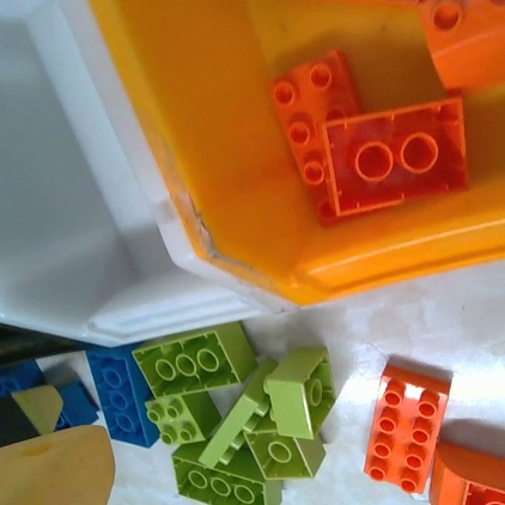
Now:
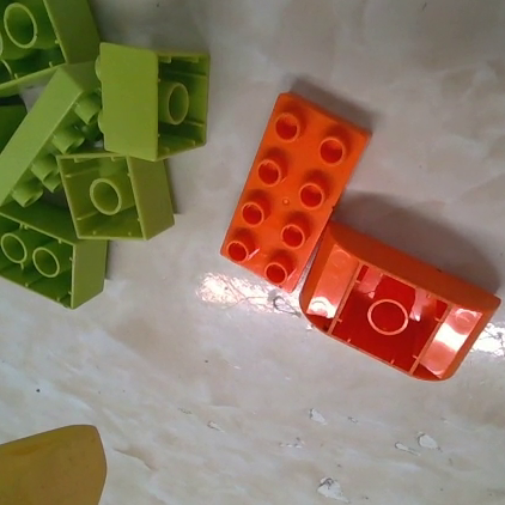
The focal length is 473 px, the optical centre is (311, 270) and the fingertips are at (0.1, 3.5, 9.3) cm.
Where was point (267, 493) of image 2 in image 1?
out of view
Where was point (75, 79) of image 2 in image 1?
[254, 398]
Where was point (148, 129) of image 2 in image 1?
[305, 422]
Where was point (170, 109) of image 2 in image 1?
[313, 398]
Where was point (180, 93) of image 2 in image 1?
[317, 385]
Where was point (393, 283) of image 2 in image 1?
[494, 492]
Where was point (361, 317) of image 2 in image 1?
out of view
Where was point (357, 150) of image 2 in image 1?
[443, 403]
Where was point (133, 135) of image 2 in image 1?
[295, 426]
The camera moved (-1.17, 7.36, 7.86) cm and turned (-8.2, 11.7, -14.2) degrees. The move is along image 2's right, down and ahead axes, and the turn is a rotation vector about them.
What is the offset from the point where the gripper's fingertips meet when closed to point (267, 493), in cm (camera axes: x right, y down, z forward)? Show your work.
Same point in image 1: out of view, so can't triangulate
Depth ≈ 23.6 cm
Right of the camera = (x - centre x) · depth / focal length = (267 - 311) · 23.6 / 473 = -2.2 cm
Down from the camera = (y - centre y) · depth / focal length = (493 - 270) · 23.6 / 473 = 11.1 cm
Offset = (right, down, depth) - fingertips = (-2.2, 11.1, 23.6) - (0.1, 3.5, 9.3) = (-2.3, 7.6, 14.3) cm
Between the fingers? no
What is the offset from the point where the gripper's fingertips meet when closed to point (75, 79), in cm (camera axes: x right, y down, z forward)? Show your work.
Same point in image 1: (254, 398)
Lens distortion: small
Corrected for the turn = (254, 398) rotated by (8.2, -11.7, 14.2) degrees = (133, 302)
Disparity in y = 302 - 79 = 223 px
Pixels from centre = 302 - 270 = 32 px
Depth = (focal length · move down - pixels from centre · move ahead) / disparity = (473 · 7.36 - 32 · 7.86) / 223 = (3481.28 - 251.52) / 223 = 3229.76 / 223 = 14.5 cm
Right of the camera = (x - centre x) · depth / focal length = (75 - 311) · 14.5 / 473 = -7.2 cm
Down from the camera = (y - centre y) · depth / focal length = (79 - 270) · 14.5 / 473 = -5.9 cm
Offset = (right, down, depth) - fingertips = (-7.2, -5.9, 14.5) - (0.1, 3.5, 9.3) = (-7.3, -9.4, 5.2) cm
Between the fingers? no
